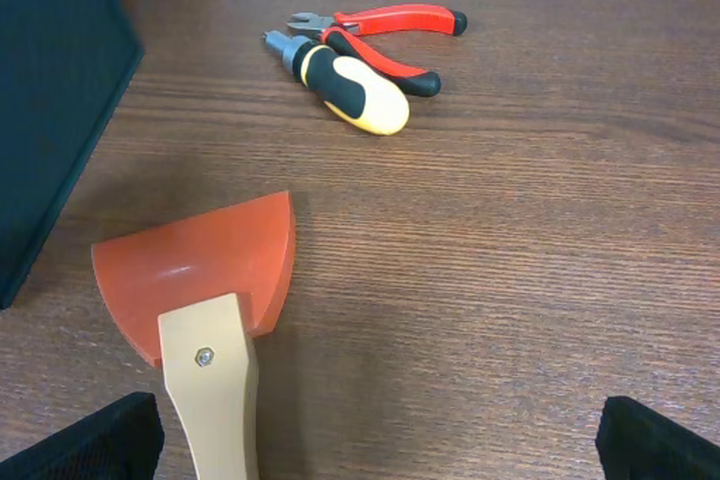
For a narrow frame that holds only half the photo, left or right, which half should go in so the wooden handle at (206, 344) is included?

left

With sorted(objs, key=lambda o: -o.x), would the wooden handle appear before or after a detection at the image's centre column?

after

